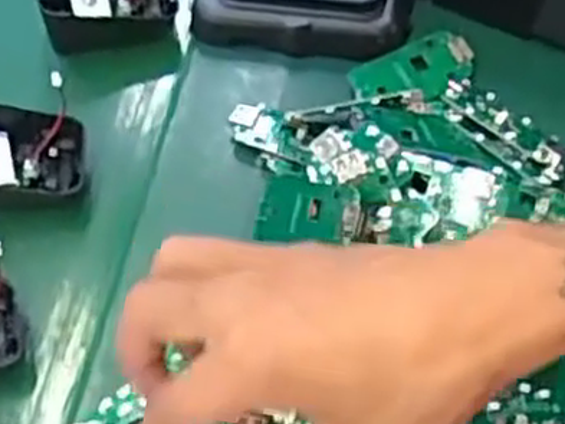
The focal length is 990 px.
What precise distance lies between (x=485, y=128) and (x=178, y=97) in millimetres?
163

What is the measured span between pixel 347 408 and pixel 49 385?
16.7 cm

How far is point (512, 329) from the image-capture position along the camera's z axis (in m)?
0.310

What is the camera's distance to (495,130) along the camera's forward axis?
46.7cm

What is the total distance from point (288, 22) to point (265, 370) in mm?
230

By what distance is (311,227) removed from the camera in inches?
16.71

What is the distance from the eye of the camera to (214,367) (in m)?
0.315

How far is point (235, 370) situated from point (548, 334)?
0.328 ft

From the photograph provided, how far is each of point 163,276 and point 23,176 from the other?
0.140 metres

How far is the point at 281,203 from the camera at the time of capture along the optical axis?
442 mm

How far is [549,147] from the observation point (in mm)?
467

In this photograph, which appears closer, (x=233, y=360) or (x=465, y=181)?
(x=233, y=360)

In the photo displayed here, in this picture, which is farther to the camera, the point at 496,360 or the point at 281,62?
the point at 281,62

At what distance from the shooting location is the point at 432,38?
19.50 inches

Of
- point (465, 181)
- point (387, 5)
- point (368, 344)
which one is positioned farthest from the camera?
point (387, 5)

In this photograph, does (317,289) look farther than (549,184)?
No

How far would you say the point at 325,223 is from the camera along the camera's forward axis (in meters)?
0.419

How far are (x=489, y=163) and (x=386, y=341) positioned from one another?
0.174m

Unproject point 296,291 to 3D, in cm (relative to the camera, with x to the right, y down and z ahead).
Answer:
(0.5, 2.6, 31.9)

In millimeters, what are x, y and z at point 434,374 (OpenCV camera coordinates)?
(47, 51, 306)

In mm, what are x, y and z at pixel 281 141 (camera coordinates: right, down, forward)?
(-1, -33, 465)

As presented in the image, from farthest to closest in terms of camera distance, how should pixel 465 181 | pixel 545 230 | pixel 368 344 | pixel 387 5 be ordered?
pixel 387 5
pixel 465 181
pixel 545 230
pixel 368 344

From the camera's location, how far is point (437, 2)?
518 millimetres
